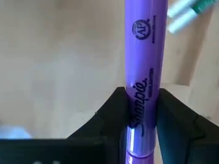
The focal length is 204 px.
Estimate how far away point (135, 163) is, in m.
0.099
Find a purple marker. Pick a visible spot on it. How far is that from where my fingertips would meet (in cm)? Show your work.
Where the fingertips would meet: pixel (144, 99), depth: about 11.0 cm
Purple marker: pixel (146, 43), depth: about 8.0 cm
Forward = object depth - fingertip depth = 8.0 - 11.0 = -3.0 cm
Right of the fingertips: about -0.2 cm
Down from the fingertips: about -2.7 cm
Straight-line distance = sqrt(forward^2 + right^2 + down^2) = sqrt((-3.0)^2 + (-0.2)^2 + (-2.7)^2) = 4.0 cm
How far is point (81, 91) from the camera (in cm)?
22.2
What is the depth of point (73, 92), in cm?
22.1
